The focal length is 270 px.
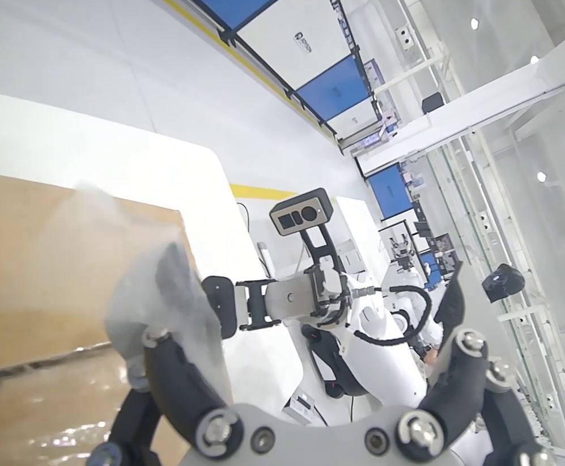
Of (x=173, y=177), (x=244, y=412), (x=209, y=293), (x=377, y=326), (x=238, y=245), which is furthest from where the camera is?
(x=238, y=245)

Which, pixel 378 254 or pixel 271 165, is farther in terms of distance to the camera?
pixel 271 165

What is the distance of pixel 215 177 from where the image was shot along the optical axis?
0.65 metres

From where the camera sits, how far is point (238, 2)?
2435 mm

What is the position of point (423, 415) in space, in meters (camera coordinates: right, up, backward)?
(0.031, -0.041, -0.053)

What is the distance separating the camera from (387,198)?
5962 millimetres

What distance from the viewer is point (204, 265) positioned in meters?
0.52

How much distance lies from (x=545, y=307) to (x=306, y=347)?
5.99m

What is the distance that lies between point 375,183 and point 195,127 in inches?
198.70

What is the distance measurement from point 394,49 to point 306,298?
6392 millimetres

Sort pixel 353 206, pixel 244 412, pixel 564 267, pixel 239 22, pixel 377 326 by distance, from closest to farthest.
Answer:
pixel 244 412, pixel 377 326, pixel 353 206, pixel 239 22, pixel 564 267

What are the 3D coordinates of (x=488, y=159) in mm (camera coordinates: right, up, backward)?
(4392, 1606, -5310)

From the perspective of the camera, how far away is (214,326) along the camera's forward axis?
0.368 ft

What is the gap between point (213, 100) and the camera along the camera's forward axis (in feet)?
7.14

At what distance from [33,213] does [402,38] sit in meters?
6.56

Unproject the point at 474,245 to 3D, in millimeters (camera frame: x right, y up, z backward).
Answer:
(4365, -262, -5624)

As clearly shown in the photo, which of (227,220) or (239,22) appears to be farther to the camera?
(239,22)

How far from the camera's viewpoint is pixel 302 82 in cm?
377.1

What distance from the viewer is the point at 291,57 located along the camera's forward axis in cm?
327.7

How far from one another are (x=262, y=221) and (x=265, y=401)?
1.68m

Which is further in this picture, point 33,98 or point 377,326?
point 33,98

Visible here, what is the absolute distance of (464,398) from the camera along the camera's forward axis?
0.183 ft

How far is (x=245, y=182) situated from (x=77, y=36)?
3.869 feet
